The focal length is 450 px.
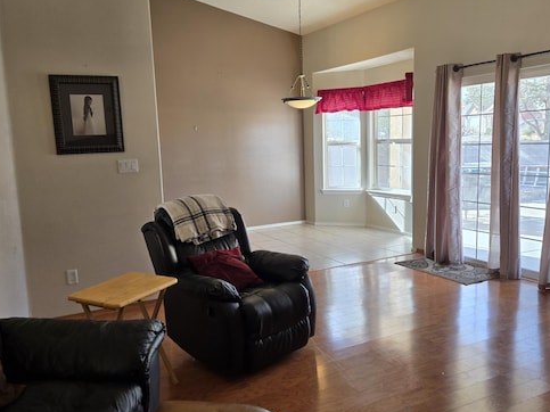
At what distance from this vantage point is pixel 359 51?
578 centimetres

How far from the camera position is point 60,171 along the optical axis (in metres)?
3.54

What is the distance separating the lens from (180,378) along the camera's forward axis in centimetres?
260

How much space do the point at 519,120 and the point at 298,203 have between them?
3.79m

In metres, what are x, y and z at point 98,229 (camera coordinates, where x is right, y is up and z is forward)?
(-1.49, -0.20, 3.75)

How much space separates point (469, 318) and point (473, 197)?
1.65m

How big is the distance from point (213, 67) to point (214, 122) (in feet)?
2.50

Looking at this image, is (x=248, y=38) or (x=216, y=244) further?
(x=248, y=38)

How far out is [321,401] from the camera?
7.59ft

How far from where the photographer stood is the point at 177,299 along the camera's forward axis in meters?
2.75

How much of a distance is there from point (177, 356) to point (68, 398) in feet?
4.16

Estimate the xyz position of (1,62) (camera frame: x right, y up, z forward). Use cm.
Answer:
(-201, 106, 327)

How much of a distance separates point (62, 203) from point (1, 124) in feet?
2.36

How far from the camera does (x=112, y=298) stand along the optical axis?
2.26m

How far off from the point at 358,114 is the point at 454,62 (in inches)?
92.4

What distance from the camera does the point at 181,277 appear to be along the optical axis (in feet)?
8.99

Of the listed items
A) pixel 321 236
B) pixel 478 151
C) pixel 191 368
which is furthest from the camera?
pixel 321 236

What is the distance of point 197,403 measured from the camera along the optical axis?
1669 mm

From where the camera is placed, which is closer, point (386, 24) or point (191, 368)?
point (191, 368)

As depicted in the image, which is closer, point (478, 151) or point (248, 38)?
point (478, 151)

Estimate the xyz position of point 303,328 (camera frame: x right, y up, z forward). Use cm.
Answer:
(18, -76, 278)

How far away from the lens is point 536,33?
3.80 meters

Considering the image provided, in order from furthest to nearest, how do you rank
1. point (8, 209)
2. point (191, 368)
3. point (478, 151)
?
1. point (478, 151)
2. point (8, 209)
3. point (191, 368)
